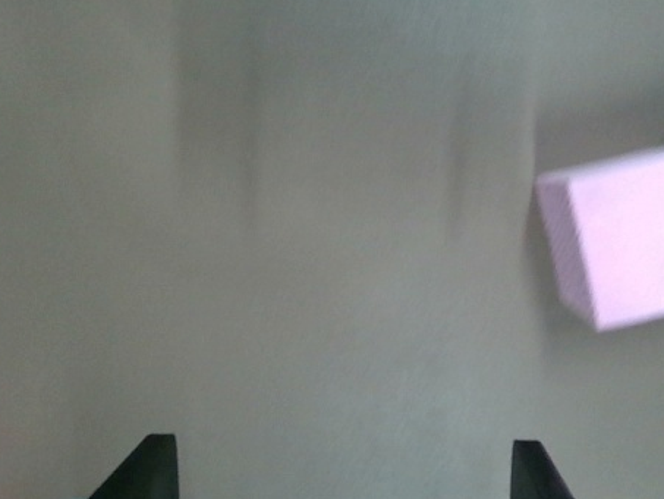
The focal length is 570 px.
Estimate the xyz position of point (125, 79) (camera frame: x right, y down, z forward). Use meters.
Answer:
(-0.099, -0.081, 0.282)

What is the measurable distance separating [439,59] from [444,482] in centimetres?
21.1

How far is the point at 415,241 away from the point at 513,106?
79 mm

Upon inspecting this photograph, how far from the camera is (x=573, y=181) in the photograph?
0.205 m

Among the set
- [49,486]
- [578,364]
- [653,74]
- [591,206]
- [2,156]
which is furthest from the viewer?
[49,486]

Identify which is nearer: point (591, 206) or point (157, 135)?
point (591, 206)

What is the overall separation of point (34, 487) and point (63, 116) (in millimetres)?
197

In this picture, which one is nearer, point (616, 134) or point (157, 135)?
point (616, 134)

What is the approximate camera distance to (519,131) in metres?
0.262

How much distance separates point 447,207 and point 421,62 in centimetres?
6.9

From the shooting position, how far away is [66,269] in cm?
29.8

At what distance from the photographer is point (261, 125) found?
27.7cm

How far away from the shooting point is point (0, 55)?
0.287 m

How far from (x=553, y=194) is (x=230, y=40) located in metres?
0.165

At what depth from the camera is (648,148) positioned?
0.256 metres

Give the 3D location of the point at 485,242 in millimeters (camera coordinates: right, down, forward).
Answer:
(75, -3, 270)

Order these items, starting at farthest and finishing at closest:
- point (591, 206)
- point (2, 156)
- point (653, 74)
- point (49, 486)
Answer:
point (49, 486), point (2, 156), point (653, 74), point (591, 206)

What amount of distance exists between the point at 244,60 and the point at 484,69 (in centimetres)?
11.3

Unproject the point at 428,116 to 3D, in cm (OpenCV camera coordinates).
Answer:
(4.6, -6.3, 26.6)

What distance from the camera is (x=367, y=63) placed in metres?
0.267

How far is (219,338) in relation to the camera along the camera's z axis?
0.960 ft

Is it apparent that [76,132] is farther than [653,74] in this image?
Yes

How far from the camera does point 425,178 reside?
27.0 centimetres
